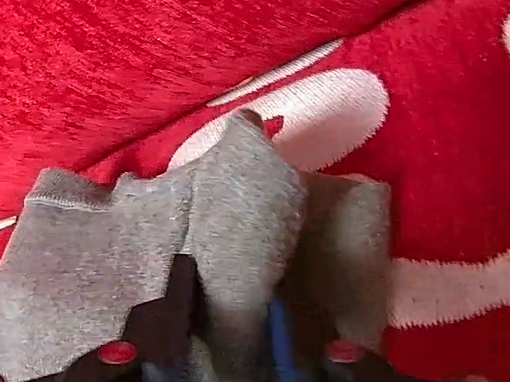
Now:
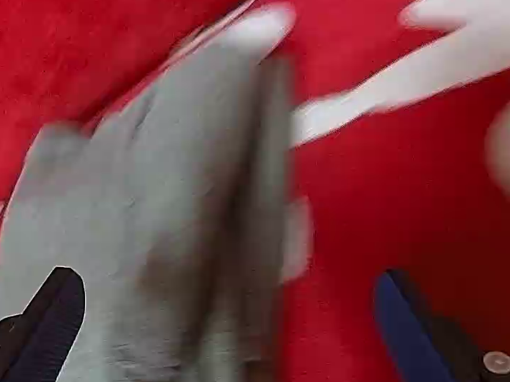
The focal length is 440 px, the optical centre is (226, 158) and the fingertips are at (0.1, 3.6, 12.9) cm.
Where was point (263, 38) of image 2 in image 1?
[342, 124]
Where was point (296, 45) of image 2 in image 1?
[390, 160]
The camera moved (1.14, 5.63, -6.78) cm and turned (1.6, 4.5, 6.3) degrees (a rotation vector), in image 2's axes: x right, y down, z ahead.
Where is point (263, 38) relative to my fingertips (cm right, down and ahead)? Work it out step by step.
Match in image 1: (342, 124)
Lens distortion: small
Without the rotation = (342, 124) rotated by (-1.6, -4.5, -6.3) degrees = (302, 126)
Shift in y = 126 − 38 = 88 px
Pixels from centre = 126 − 158 = -32 px
Depth = (focal length × move down − pixels from centre × move ahead) / shift = (440 × 5.63 − (-32) × (-6.78)) / 88 = (2477.2 − 216.96) / 88 = 2260.24 / 88 = 25.7 cm
Right of the camera ≈ 2.2 cm
Down from the camera ≈ -7.2 cm
Offset = (right, down, depth) − fingertips = (2.2, -7.2, 25.7) − (0.1, 3.6, 12.9) = (2.1, -10.8, 12.8) cm
If I closed now, would that point be between the fingertips? no
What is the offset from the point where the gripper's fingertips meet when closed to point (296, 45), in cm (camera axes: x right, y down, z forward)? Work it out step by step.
Match in image 1: (390, 160)
Lens distortion: small
Without the rotation = (390, 160) rotated by (-1.6, -4.5, -6.3) degrees = (352, 156)
Shift in y = 156 − 45 = 111 px
Pixels from centre = 156 − 158 = -2 px
Depth = (focal length × move down − pixels from centre × move ahead) / shift = (440 × 5.63 − (-2) × (-6.78)) / 111 = (2477.2 − 13.56) / 111 = 2463.64 / 111 = 22.2 cm
Right of the camera ≈ 3.6 cm
Down from the camera ≈ -5.9 cm
Offset = (right, down, depth) − fingertips = (3.6, -5.9, 22.2) − (0.1, 3.6, 12.9) = (3.5, -9.5, 9.3) cm
If I closed now, would that point be between the fingertips? no
